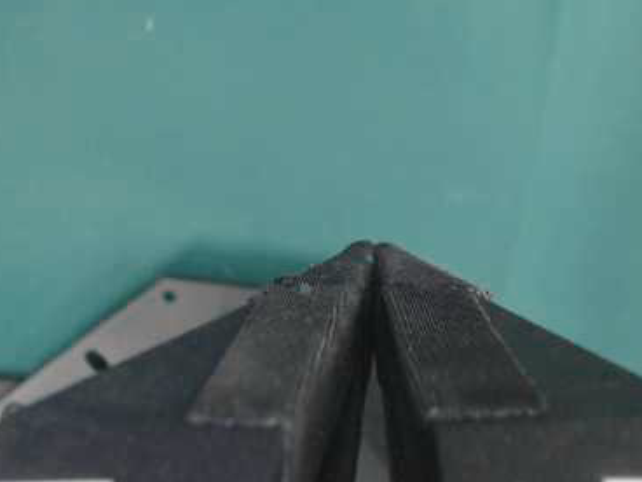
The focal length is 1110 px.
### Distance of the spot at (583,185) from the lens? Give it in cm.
45.9 cm, roughly.

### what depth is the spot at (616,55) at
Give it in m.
0.447 m, roughly.

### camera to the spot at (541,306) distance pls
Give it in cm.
Roughly 46.9 cm from the viewpoint.

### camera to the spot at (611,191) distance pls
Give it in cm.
I'd estimate 46.0 cm.

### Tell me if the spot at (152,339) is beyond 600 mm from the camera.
no

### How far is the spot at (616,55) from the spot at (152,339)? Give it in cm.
I'd say 22.1 cm.

